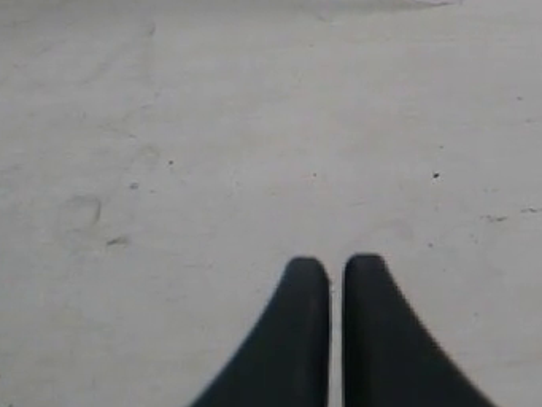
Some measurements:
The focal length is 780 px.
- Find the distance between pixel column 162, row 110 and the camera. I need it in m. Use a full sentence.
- From where the picture was taken, pixel column 162, row 110 is about 0.436 metres away.
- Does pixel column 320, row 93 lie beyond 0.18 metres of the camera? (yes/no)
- Yes.
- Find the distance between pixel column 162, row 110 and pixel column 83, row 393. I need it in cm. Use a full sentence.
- Pixel column 162, row 110 and pixel column 83, row 393 sit about 17.0 centimetres from each other.
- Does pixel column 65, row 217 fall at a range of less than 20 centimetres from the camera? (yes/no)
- No.
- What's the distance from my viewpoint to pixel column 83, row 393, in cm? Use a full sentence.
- In this image, the depth of pixel column 83, row 393 is roughly 31.8 centimetres.
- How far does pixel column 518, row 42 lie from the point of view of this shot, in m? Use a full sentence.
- The range from the camera to pixel column 518, row 42 is 0.422 metres.
